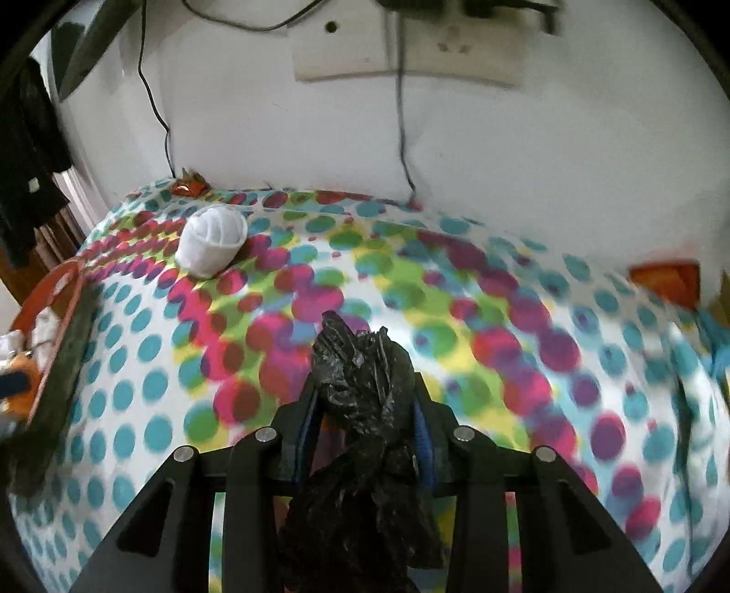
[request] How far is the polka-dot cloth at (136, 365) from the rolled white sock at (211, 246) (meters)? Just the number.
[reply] 0.102
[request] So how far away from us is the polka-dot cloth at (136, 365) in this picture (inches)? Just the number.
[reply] 5.7
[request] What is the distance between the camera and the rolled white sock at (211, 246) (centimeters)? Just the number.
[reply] 17.0
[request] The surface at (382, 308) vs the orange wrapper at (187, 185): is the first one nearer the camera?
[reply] yes
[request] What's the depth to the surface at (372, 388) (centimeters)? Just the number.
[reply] 9.8
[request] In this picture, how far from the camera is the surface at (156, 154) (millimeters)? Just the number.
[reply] 315
